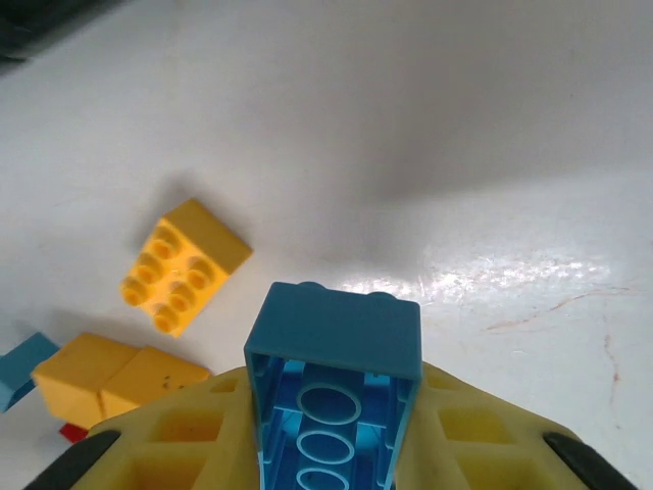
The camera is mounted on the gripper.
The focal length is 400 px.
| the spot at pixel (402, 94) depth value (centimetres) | 12 |
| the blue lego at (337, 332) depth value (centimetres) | 8 |
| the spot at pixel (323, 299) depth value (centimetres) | 9 |
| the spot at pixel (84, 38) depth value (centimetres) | 14 |
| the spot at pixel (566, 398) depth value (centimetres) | 14 |
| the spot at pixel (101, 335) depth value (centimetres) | 22 |
